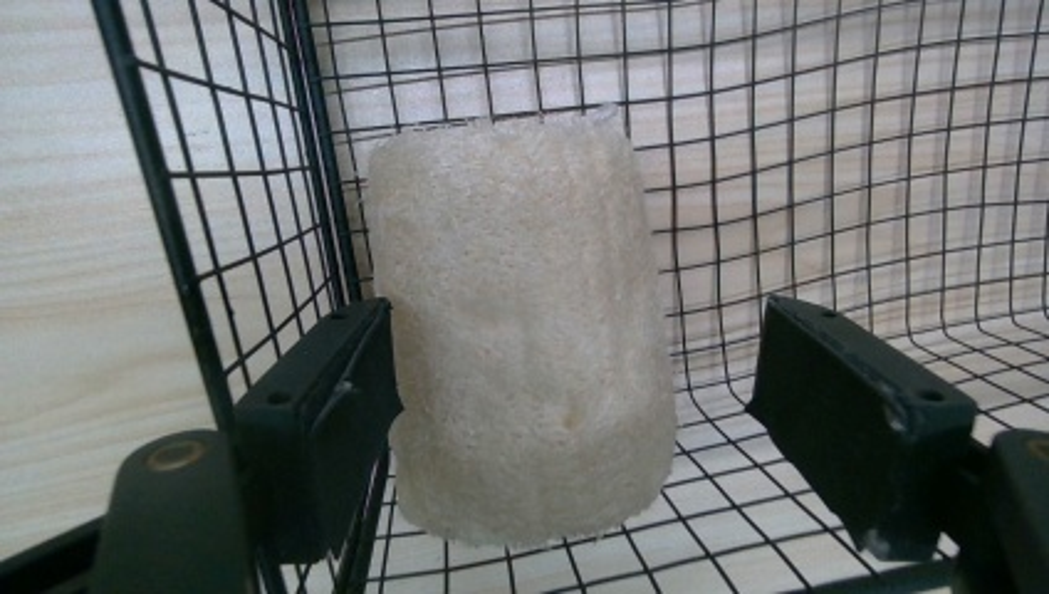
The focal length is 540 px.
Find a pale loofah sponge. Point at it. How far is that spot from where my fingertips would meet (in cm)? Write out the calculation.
Where the fingertips would meet: pixel (570, 333), depth ≈ 11.4 cm
Pale loofah sponge: pixel (533, 434), depth ≈ 9.5 cm
Forward = object depth − fingertip depth = 9.5 − 11.4 = -1.9 cm
Right of the fingertips ≈ -0.8 cm
Down from the fingertips ≈ 1.7 cm
Straight-line distance = √(forward² + right² + down²) = √((-1.9)² + (-0.8)² + 1.7²) = 2.7 cm
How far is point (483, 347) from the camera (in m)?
0.095
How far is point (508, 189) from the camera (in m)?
0.093
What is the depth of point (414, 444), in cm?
8.9
